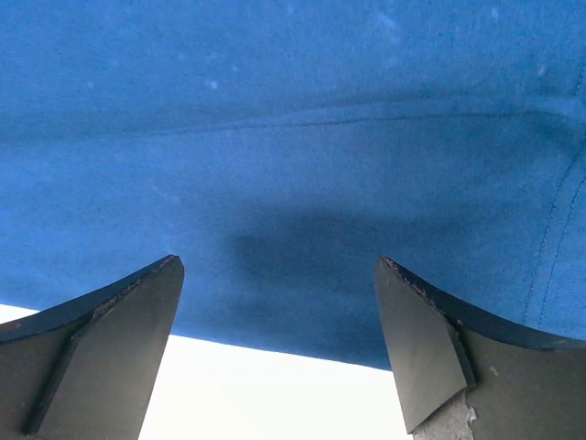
[request] I want to know how far the surface at 352,360 is from the camera.
Options: 0.20 meters | 0.28 meters
[reply] 0.20 meters
[request] Give me the range from the camera to the surface at 151,253.
Options: 0.12 meters | 0.20 meters
[reply] 0.20 meters
[request] What is the Euclidean distance between the surface at 222,404 and the surface at 45,211?
Options: 0.10 meters | 0.06 meters | 0.17 meters
[reply] 0.17 meters
[request] What's the distance to the surface at 412,320 from the camera position?
Options: 0.11 meters | 0.19 meters | 0.36 meters | 0.06 meters
[reply] 0.11 meters
[request] Range to the surface at 444,201?
Options: 0.30 meters | 0.43 meters | 0.15 meters | 0.22 meters
[reply] 0.15 meters
